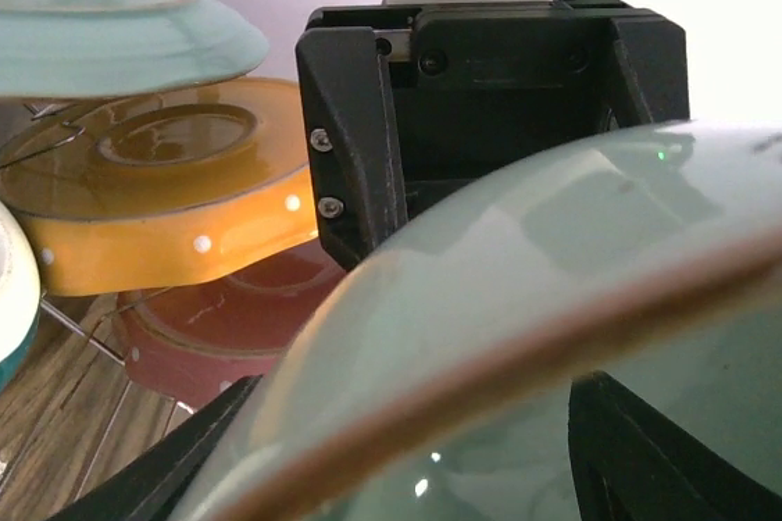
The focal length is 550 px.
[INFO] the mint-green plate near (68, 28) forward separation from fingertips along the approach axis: 11.9 centimeters
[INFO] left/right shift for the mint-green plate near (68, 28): 12.0 centimeters left
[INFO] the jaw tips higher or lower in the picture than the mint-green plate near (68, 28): lower
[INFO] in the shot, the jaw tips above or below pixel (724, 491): above
